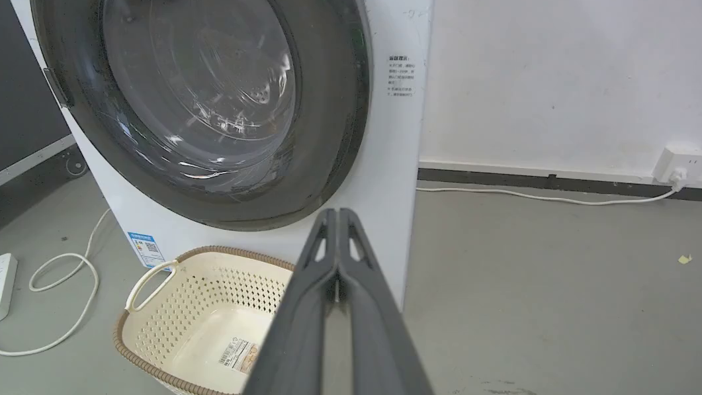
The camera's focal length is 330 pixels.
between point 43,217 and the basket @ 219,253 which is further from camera point 43,217
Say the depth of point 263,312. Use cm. 65.3 cm
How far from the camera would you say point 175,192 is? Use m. 0.524 m
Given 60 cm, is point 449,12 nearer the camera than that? nope
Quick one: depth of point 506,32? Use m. 0.806 m
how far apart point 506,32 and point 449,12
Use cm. 14.6 cm
